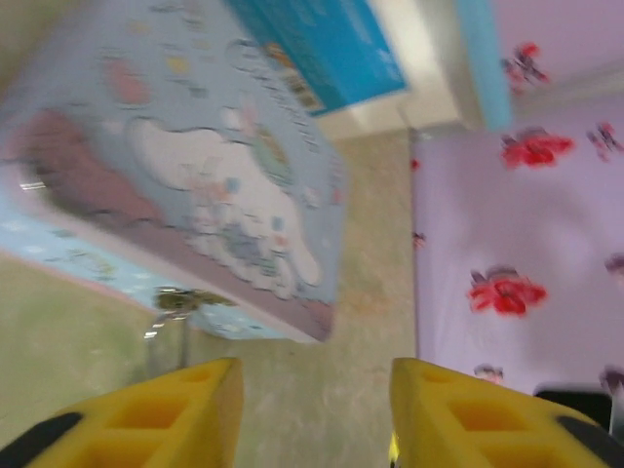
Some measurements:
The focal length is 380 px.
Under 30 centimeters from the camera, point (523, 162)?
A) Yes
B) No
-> B) No
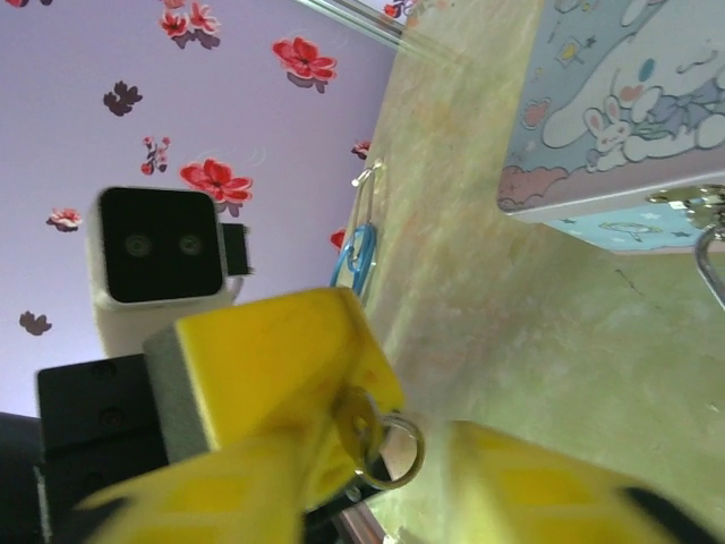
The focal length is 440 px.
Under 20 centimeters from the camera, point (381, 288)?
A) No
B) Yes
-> A) No
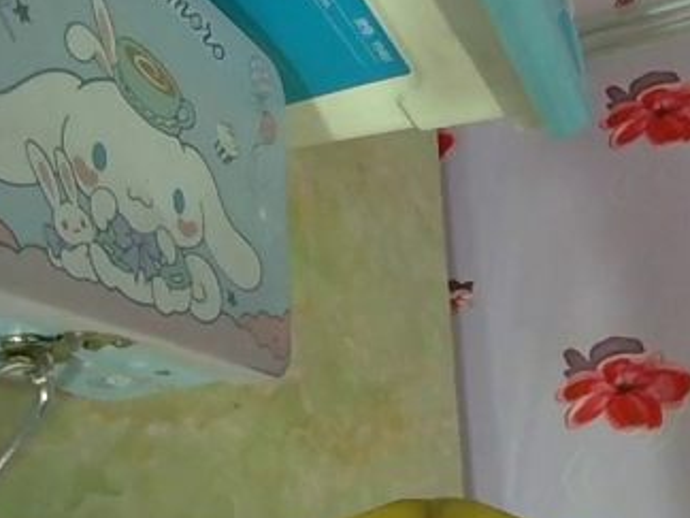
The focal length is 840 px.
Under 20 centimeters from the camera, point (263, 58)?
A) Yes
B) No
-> B) No
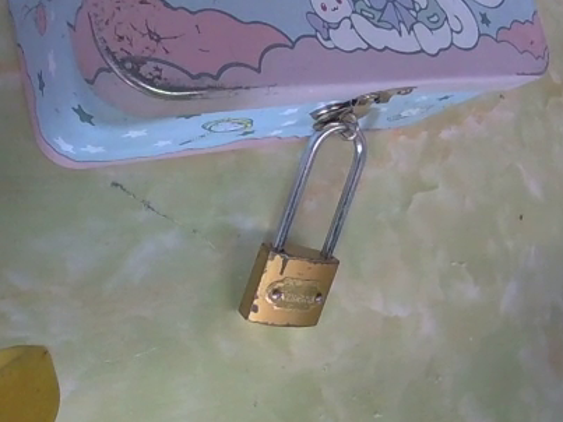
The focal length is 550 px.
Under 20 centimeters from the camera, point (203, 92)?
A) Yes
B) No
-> A) Yes
